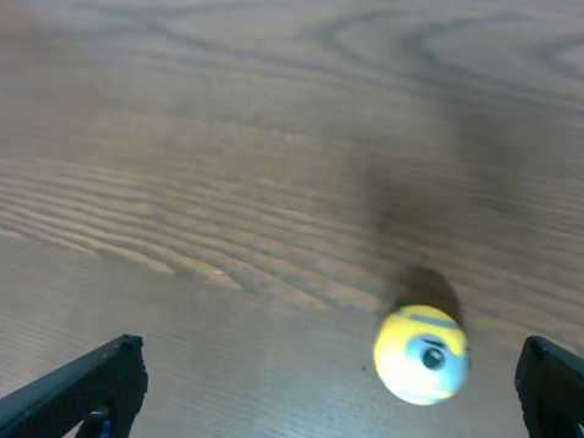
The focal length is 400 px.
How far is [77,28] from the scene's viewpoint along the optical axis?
1.501 ft

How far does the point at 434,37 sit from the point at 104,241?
0.35 m

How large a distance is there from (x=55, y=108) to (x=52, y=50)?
8.1 centimetres

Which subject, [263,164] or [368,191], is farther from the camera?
[263,164]

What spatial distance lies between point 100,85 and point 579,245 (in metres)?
0.46

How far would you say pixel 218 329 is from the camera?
1.013 ft

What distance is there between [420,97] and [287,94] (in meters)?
0.12

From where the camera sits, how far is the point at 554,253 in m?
0.27

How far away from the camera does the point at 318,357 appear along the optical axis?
28.4 centimetres

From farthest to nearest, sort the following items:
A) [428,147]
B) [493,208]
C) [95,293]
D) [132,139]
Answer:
[132,139], [95,293], [428,147], [493,208]

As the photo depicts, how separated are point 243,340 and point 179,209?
0.13 m

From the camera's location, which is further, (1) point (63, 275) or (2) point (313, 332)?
(1) point (63, 275)

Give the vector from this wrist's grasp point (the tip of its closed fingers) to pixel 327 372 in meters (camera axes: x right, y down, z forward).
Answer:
(0.019, 0.076, 0.184)

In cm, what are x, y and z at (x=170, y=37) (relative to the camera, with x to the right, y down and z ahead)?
(-12.5, -18.9, 42.0)

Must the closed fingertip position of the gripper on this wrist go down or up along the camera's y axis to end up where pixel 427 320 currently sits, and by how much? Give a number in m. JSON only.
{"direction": "down", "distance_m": 0.026}

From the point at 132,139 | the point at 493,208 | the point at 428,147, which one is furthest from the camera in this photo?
the point at 132,139

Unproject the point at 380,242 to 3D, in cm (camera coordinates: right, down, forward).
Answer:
(6.8, 1.8, 29.9)

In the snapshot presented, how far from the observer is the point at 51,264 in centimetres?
36.3

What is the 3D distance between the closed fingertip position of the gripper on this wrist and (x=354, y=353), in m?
0.20

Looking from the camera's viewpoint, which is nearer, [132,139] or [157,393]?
[157,393]

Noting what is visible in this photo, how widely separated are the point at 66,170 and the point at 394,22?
34.1cm

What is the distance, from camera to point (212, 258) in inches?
12.94

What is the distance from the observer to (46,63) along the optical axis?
44.9 centimetres

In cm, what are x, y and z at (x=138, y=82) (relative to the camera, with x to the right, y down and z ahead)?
(-15.4, -13.8, 41.0)

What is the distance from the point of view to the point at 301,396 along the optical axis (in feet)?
0.91

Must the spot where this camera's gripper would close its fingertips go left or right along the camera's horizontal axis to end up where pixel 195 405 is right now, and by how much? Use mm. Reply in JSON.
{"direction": "left", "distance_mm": 77}

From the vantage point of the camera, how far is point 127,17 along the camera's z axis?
44.5 cm
